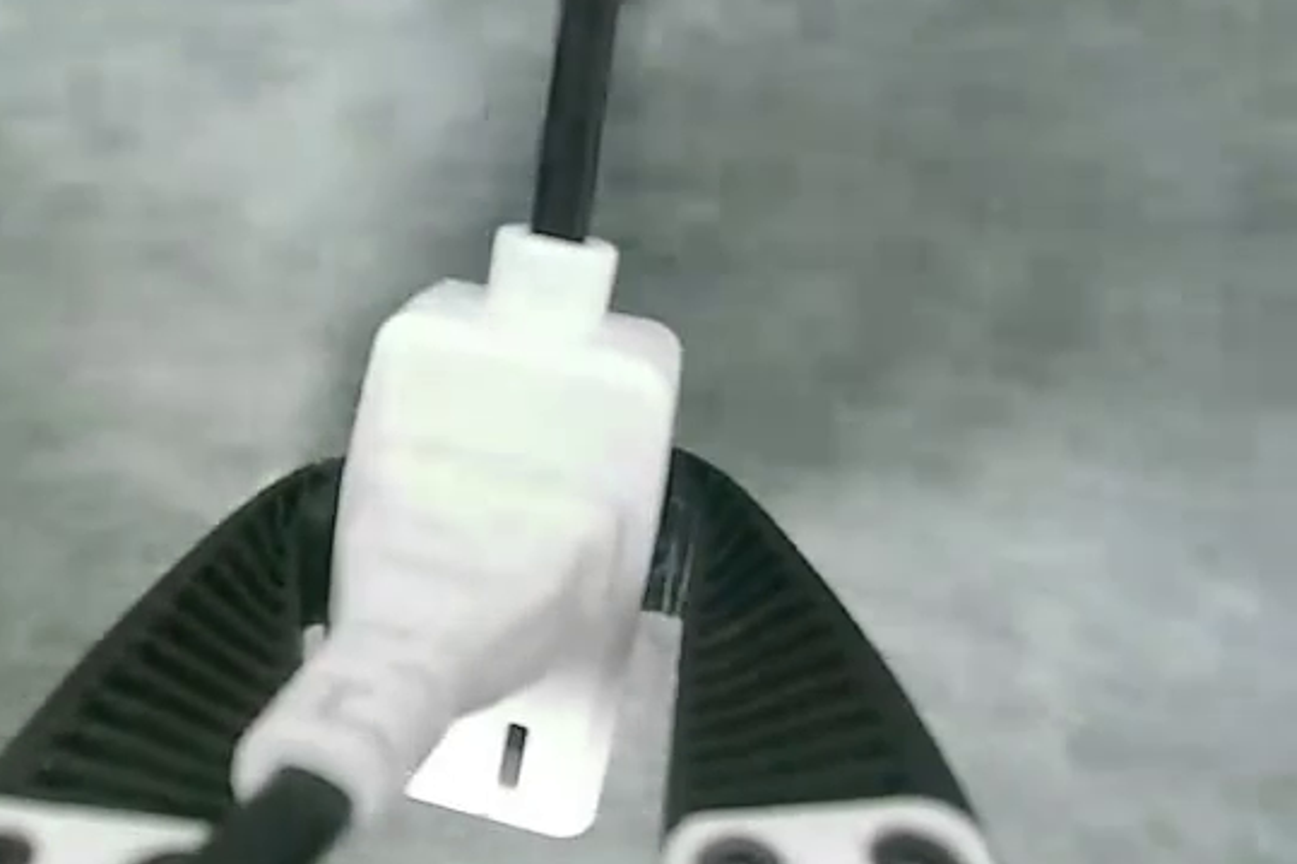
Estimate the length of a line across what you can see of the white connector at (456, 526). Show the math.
Actual size ≈ 3.1 cm
Endpoints: (339, 501), (647, 567)
Apparent size = √((647 − 339)² + (567 − 501)²) = 315 px
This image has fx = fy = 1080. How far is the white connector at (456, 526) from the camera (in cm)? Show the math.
Depth = focal length × actual size ÷ apparent size = 1080 × 3.1 ÷ 315 = 10.6 cm
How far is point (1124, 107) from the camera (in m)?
0.108
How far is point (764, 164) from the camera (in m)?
0.112
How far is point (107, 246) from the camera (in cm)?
11.8
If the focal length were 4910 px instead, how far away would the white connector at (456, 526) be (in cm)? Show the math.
Depth = focal length × actual size ÷ apparent size = 4910 × 3.1 ÷ 315 = 48.3 cm
